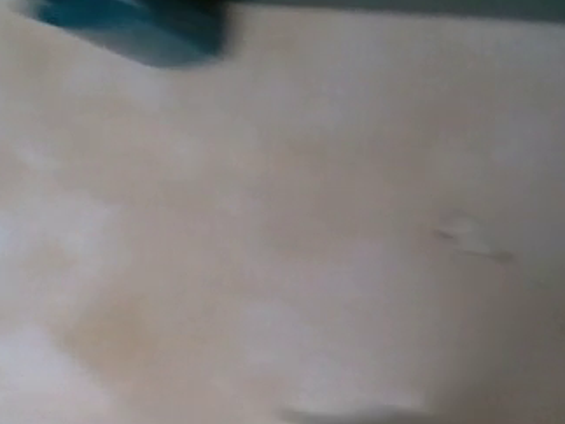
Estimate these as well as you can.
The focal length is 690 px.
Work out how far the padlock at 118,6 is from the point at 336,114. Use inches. About 1.5 in
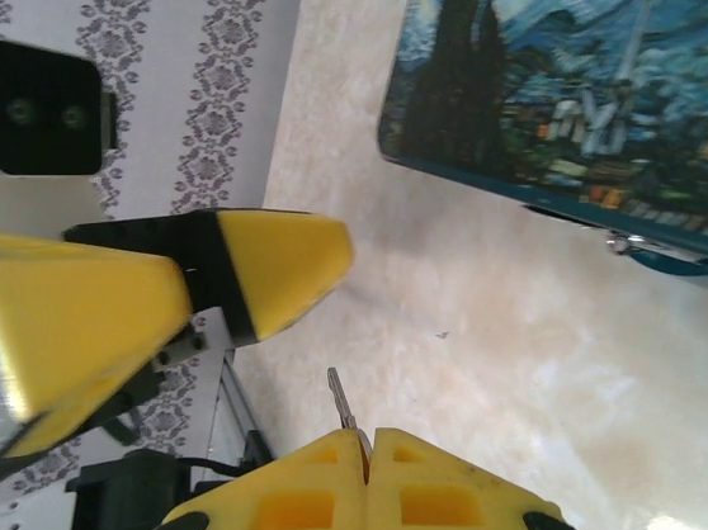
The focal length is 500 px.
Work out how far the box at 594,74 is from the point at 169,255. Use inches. About 6.7 in
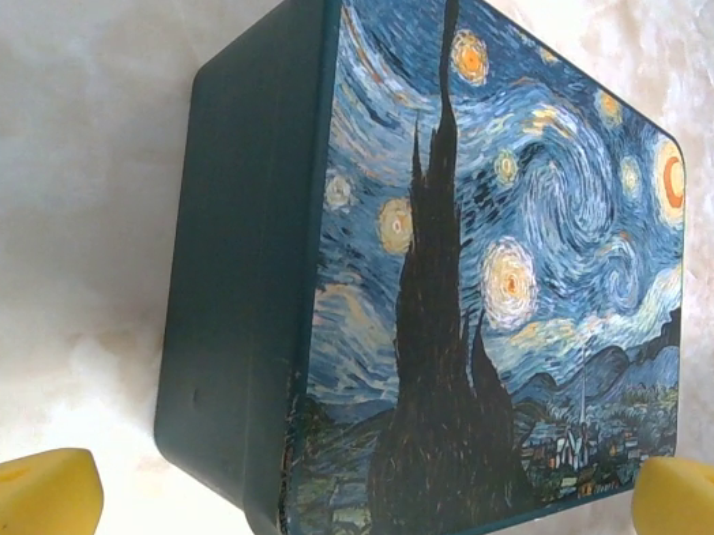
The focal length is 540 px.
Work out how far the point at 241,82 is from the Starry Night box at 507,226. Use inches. About 2.9 in
